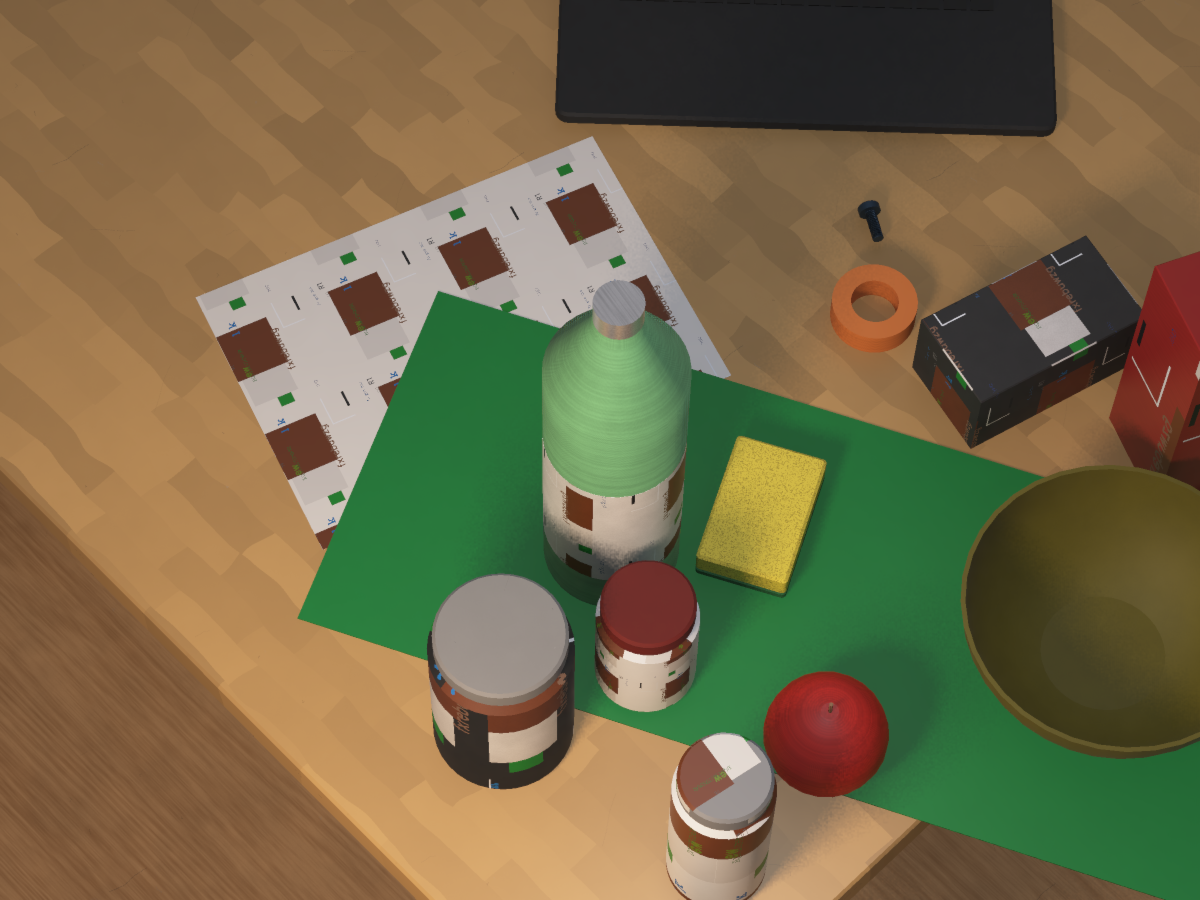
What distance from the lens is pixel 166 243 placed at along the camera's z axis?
7.556ft

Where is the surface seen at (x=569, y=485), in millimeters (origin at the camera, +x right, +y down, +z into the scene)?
(-18, 21, 2048)

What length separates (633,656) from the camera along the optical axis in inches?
81.62

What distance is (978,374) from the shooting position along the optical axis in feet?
7.180

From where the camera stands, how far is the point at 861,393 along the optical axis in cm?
225.5

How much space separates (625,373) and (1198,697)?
452mm

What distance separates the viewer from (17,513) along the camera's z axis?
2991 mm

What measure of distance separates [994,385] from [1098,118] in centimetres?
27.3

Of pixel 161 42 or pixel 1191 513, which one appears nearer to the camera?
pixel 1191 513

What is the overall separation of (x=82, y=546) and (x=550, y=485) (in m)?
0.328

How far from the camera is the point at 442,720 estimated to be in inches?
81.24

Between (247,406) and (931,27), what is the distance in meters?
0.553

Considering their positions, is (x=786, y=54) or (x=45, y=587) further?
(x=45, y=587)

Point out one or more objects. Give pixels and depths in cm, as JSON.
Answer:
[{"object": "jar", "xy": [720, 818], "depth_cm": 195.9}]

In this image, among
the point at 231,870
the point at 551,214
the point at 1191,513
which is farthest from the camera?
the point at 231,870

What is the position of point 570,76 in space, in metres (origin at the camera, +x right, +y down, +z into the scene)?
(-0.020, -0.259, 2.356)

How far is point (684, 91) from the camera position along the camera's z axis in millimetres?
2351

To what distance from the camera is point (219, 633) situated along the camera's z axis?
2168 mm
